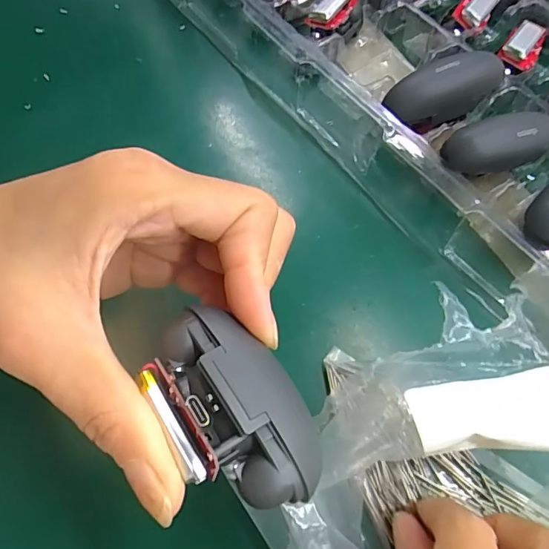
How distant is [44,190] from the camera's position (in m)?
0.14

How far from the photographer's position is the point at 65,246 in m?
0.14

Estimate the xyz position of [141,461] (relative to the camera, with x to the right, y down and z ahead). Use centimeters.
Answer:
(-3.6, 5.0, 12.5)

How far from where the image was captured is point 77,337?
12.9 cm

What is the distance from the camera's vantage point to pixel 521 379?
0.528 feet

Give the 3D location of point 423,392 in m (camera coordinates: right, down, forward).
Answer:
(0.050, 0.040, 0.159)

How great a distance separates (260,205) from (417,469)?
131 millimetres

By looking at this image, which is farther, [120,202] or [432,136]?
[432,136]

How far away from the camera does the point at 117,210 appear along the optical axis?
135mm

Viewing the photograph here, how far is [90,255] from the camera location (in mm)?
136

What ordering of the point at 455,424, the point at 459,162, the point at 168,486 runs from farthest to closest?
the point at 459,162
the point at 455,424
the point at 168,486

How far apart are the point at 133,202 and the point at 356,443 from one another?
108mm

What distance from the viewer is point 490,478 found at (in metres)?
0.19

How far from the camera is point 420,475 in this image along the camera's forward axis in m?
0.19

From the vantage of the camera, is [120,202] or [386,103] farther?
[386,103]

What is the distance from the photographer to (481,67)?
0.794 feet

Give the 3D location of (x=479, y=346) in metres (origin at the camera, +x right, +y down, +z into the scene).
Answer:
(0.073, 0.026, 0.168)

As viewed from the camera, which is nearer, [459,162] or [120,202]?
[120,202]

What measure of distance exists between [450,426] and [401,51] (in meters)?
0.25

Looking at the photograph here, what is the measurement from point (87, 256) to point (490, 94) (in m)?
0.22

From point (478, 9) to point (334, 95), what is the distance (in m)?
0.10

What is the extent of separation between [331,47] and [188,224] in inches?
7.50

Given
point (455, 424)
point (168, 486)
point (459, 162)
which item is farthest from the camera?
point (459, 162)
